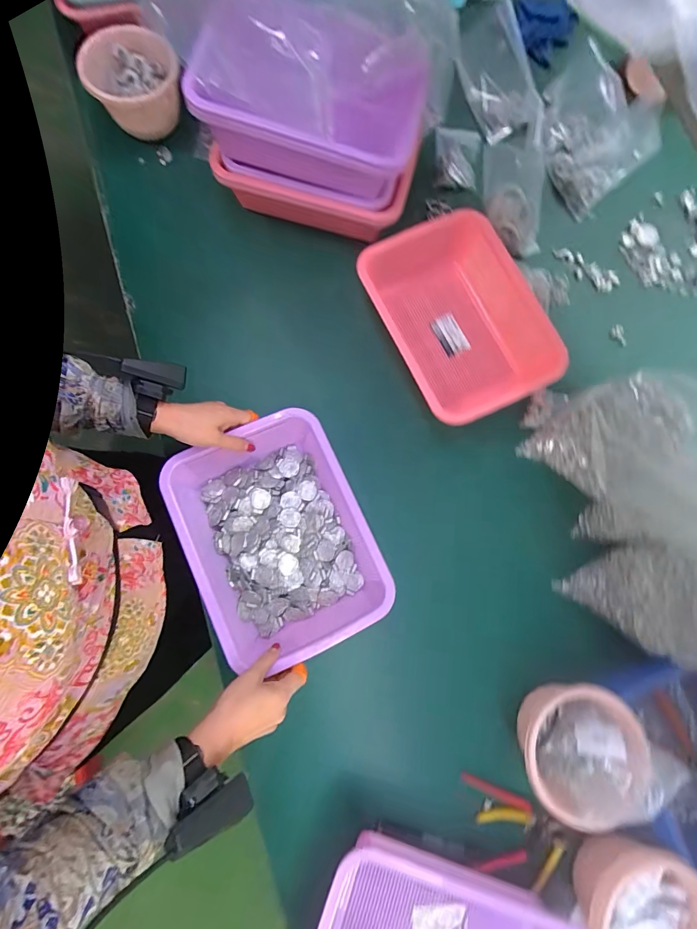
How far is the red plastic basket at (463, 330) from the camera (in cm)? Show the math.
Opposite edges: (414, 226), (511, 405)
Real size ≈ 32.9 cm
Apparent size = √((511 − 414)² + (405 − 226)²) = 204 px
Focal length ≈ 390 px
Depth = focal length × real size ÷ apparent size = 390 × 32.9 ÷ 204 = 62.9 cm
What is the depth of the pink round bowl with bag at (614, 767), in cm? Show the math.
Opposite edges: (526, 696), (649, 821)
Real size ≈ 22.5 cm
Apparent size = √((649 − 526)² + (821 − 696)²) = 175 px
Depth = focal length × real size ÷ apparent size = 390 × 22.5 ÷ 175 = 50.1 cm
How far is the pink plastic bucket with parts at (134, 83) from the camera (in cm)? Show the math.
Opposite edges: (133, 24), (134, 138)
Real size ≈ 19.0 cm
Apparent size = √((134 − 133)² + (138 − 24)²) = 114 px
Depth = focal length × real size ÷ apparent size = 390 × 19.0 ÷ 114 = 65.0 cm
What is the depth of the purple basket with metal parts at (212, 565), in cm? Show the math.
Opposite edges: (236, 428), (329, 649)
Real size ≈ 33.2 cm
Apparent size = √((329 − 236)² + (649 − 428)²) = 240 px
Depth = focal length × real size ÷ apparent size = 390 × 33.2 ÷ 240 = 54.0 cm
